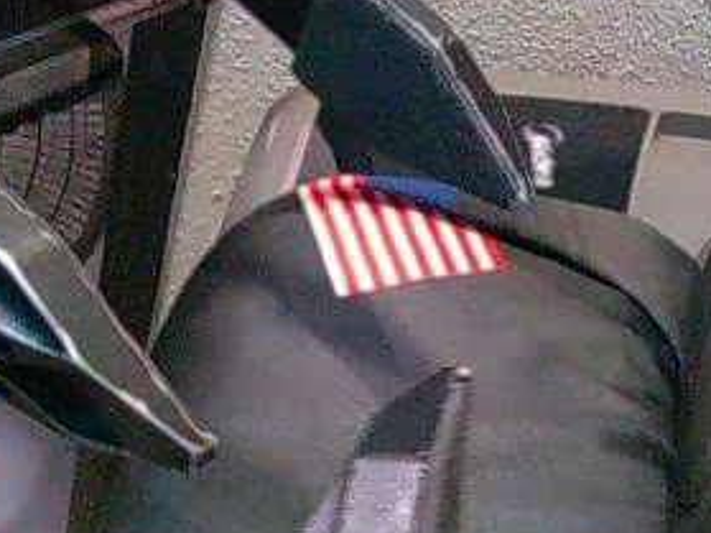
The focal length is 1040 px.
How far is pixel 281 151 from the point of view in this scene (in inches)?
11.57

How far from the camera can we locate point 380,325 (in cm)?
22.4

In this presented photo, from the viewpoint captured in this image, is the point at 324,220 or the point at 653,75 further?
the point at 653,75

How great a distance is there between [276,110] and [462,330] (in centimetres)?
12.8

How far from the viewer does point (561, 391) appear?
0.210 m

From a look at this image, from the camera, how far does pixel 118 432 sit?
0.467 ft

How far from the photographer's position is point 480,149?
0.632 ft

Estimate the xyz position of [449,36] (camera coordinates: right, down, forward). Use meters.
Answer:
(0.018, -0.043, 0.192)

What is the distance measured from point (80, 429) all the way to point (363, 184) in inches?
4.96

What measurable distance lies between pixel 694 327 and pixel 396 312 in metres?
0.078

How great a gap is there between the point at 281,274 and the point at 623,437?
8.5 cm

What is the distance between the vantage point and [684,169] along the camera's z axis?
0.298 meters

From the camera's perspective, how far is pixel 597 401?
209 millimetres

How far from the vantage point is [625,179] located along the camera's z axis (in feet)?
0.920

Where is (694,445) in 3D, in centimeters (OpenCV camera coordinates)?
(7.9, 4.2, 23.3)

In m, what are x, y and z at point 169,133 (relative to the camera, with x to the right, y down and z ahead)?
(-0.085, -0.063, 0.506)

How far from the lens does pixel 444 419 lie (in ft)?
0.313

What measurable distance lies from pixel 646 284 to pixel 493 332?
0.046 metres

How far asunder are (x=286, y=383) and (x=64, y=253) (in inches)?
3.35

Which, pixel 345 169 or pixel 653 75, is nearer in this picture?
pixel 345 169
